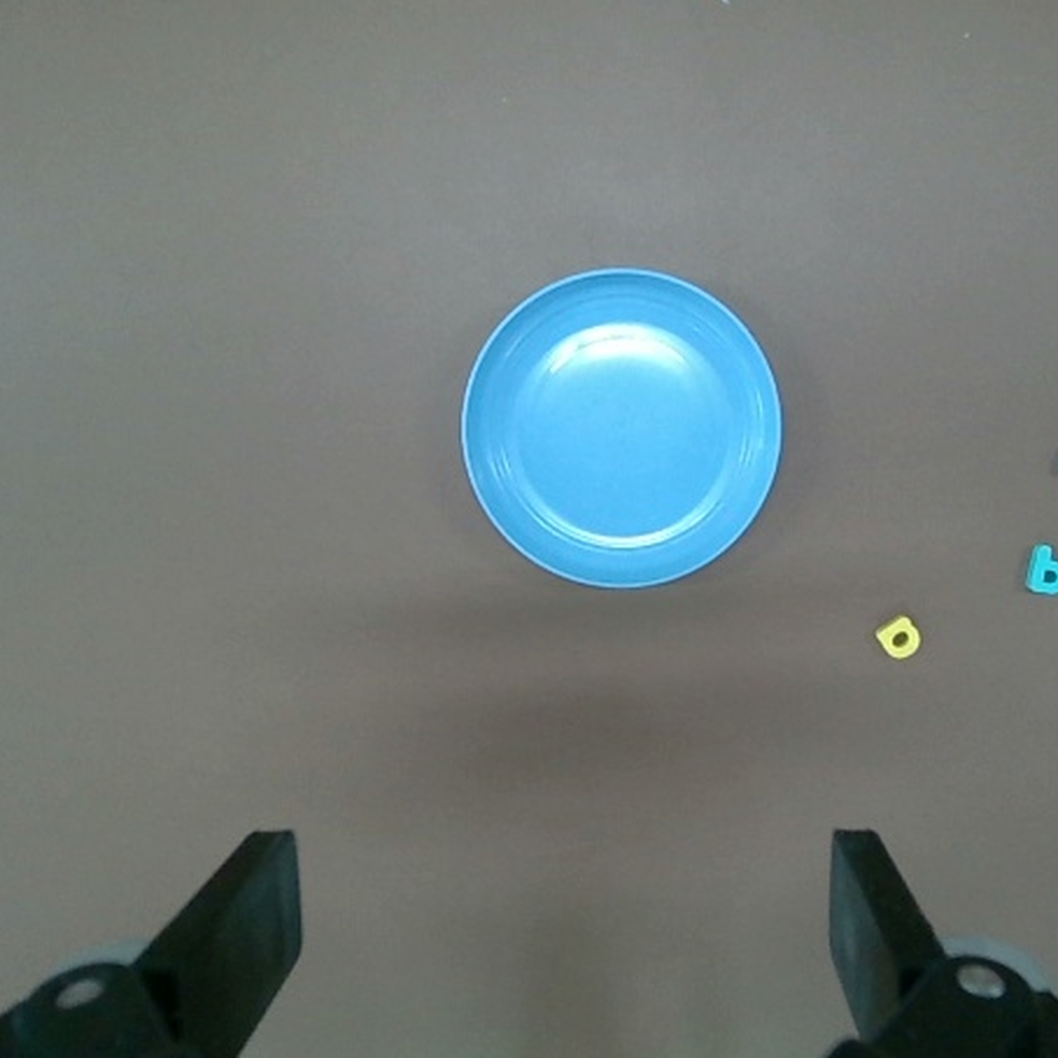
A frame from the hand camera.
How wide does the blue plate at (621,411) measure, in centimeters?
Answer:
Looks like 19.5 centimeters.
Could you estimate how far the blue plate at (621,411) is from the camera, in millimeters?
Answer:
Depth: 574 millimeters.
